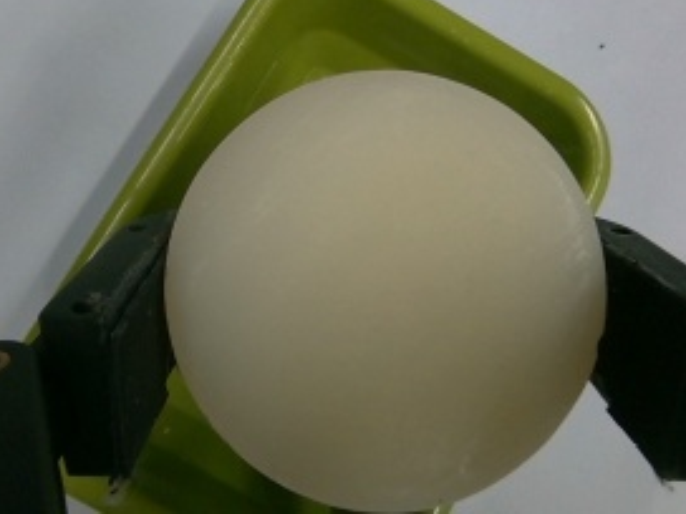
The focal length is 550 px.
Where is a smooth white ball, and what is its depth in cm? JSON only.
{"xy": [387, 268], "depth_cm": 7.2}
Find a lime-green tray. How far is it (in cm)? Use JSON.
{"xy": [331, 18], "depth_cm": 13.7}
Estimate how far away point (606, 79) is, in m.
0.17
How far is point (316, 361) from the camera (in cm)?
7.3
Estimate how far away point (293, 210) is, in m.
0.07
